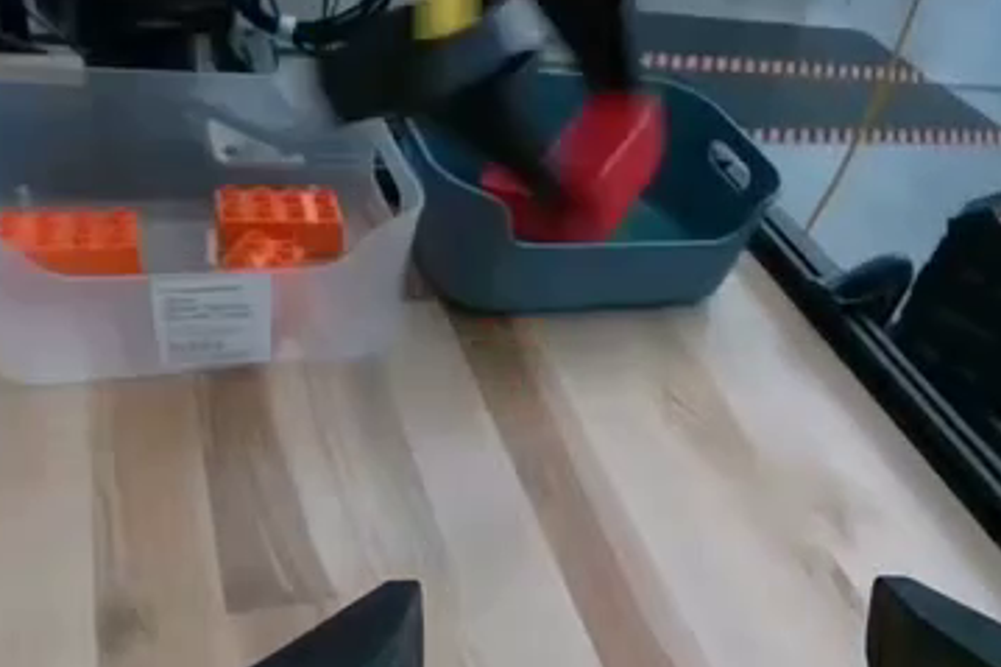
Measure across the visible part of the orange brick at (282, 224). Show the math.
True span ~ 6.1 cm
Edges: (218, 224), (341, 224)
Span in the image = 341 - 218 = 123 px
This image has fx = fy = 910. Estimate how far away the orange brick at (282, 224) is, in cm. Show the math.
Depth = focal length * true span / span in the image = 910 * 6.1 / 123 = 45.1 cm
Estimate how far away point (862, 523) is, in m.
0.438
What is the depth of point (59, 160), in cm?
45.4
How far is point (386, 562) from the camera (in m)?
0.363
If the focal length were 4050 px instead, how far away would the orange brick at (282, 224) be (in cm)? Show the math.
Depth = focal length * true span / span in the image = 4050 * 6.1 / 123 = 200.9 cm
